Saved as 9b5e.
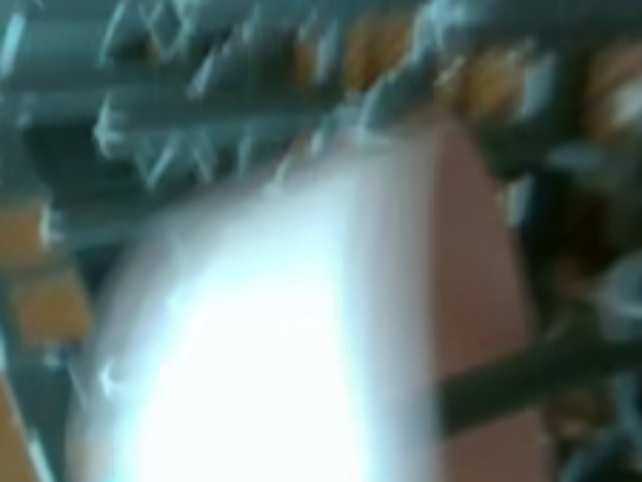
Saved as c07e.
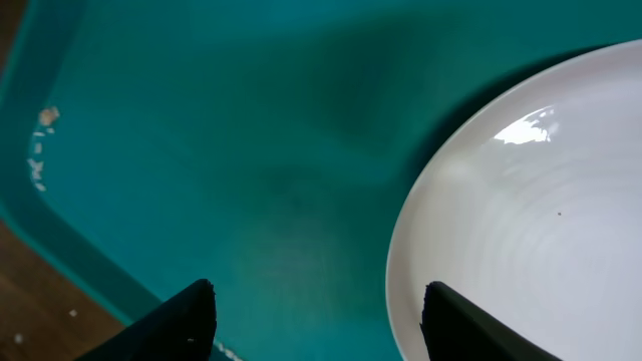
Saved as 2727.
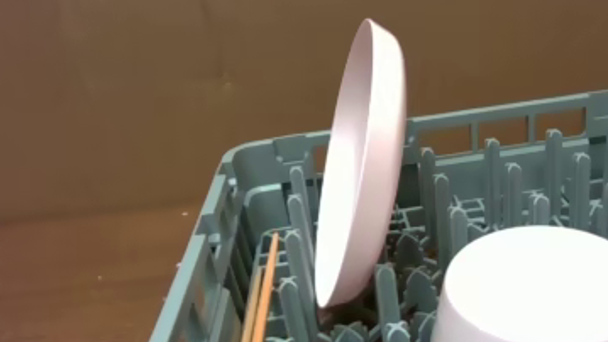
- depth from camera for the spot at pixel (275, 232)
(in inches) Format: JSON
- {"answer_in": 19.6}
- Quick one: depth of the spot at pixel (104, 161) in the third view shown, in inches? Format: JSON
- {"answer_in": 25.7}
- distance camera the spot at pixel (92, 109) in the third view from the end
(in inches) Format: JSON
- {"answer_in": 14.1}
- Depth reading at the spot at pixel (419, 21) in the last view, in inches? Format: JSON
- {"answer_in": 22.2}
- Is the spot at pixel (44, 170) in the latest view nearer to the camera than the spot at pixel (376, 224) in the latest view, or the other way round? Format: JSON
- {"answer": "spot at pixel (376, 224) in the latest view"}
